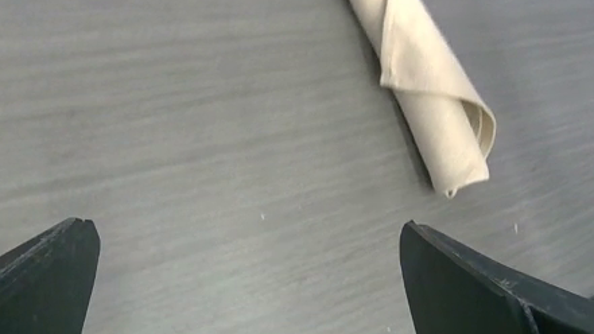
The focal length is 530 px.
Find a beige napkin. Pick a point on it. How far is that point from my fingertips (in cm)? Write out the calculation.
Where the fingertips would meet: at (248, 233), depth: about 14.9 cm
Beige napkin: at (451, 124), depth: about 45.5 cm
Forward = object depth - fingertip depth = 45.5 - 14.9 = 30.6 cm
Right of the fingertips: about 16.9 cm
Down from the fingertips: about -5.6 cm
Straight-line distance = sqrt(forward^2 + right^2 + down^2) = sqrt(30.6^2 + 16.9^2 + (-5.6)^2) = 35.4 cm
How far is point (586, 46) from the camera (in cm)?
66.5
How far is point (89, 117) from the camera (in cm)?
36.2
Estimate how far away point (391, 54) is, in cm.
46.4
